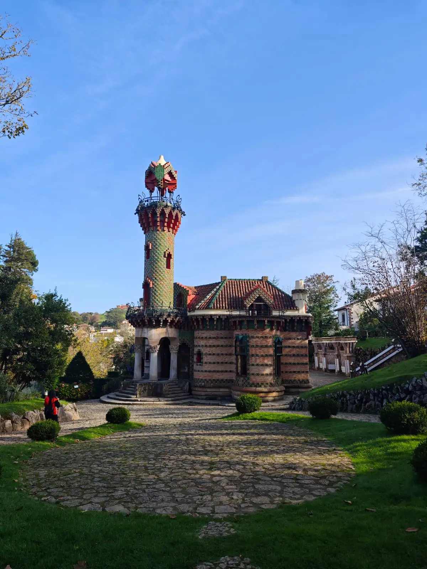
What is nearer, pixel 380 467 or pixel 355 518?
pixel 355 518

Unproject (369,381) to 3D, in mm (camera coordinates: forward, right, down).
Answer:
(19750, 8341, 5164)

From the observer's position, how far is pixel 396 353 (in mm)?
29906

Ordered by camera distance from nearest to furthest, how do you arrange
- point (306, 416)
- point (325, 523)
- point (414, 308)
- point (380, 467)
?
point (325, 523) < point (380, 467) < point (306, 416) < point (414, 308)

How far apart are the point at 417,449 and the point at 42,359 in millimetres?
24732

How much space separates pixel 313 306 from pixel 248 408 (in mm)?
37100

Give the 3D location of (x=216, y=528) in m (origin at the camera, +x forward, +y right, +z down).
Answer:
(5.88, 0.05, 3.89)

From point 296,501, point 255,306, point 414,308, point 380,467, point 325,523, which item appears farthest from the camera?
point 255,306

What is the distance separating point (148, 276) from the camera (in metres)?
33.9

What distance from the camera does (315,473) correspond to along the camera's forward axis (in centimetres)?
884

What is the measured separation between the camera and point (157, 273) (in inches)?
1323

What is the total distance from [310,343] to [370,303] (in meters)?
29.9

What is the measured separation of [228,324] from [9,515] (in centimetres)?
2594

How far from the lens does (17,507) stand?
6672 millimetres

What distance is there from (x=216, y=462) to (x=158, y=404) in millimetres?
19453

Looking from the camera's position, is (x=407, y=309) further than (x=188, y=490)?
Yes

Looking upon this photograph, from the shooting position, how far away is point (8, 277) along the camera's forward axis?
122 ft

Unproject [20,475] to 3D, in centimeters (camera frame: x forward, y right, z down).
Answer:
(946, -493, 490)

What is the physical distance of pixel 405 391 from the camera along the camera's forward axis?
16.9 m

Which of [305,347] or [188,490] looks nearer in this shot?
[188,490]

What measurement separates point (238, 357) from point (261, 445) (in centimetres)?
1783

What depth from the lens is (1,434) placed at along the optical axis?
16.5 meters

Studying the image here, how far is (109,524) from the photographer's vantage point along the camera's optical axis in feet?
19.7
